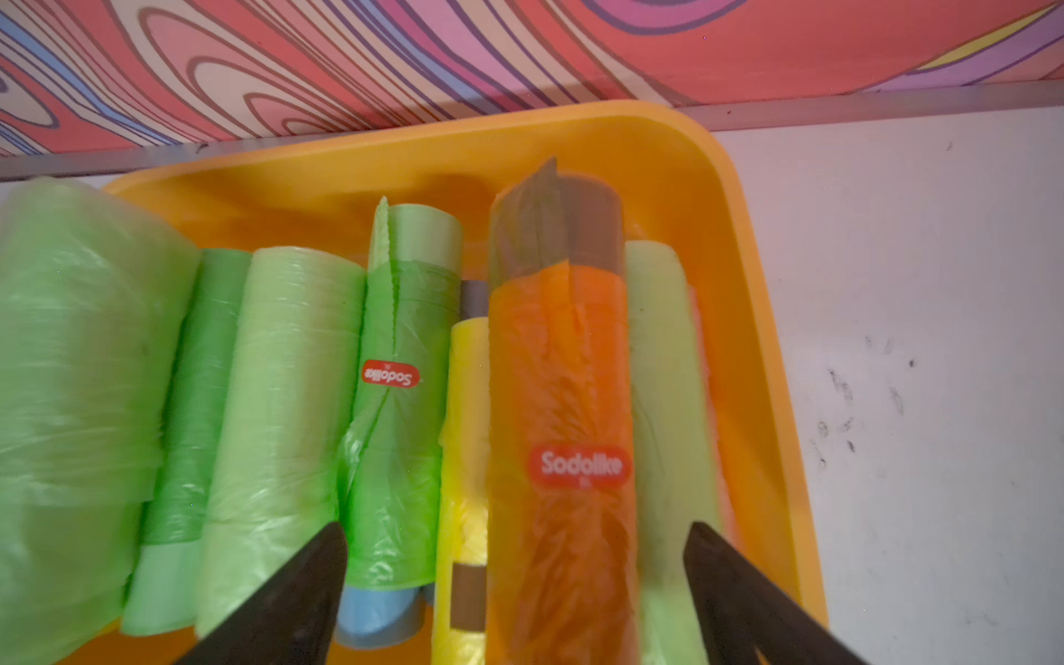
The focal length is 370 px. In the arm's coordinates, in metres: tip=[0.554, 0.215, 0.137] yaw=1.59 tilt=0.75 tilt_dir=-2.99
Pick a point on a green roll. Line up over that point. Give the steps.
Green roll: pixel (271, 504)
Where the gripper would land: (516, 543)
Gap right in the image ≈ -0.095 m
Gap up in the image ≈ 0.003 m
Image right, in the arm's axes = (cos(yaw), sin(yaw)) = (cos(1.59), sin(1.59)) = (-0.019, 1.000)
Image up, in the arm's axes = (-sin(yaw), cos(yaw)) = (-1.000, -0.019)
Move = gap right * image right + gap up * image up = -0.095 * (-0.019, 1.000) + 0.003 * (-1.000, -0.019) = (-0.001, -0.095) m
Goal = tip + move = (0.554, 0.215) + (-0.001, -0.095) = (0.553, 0.120) m
Length of the move = sqrt((-0.001)^2 + (-0.095)^2) = 0.095 m
Lined up already (within 0.02 m)? 0.095 >= 0.02, so no
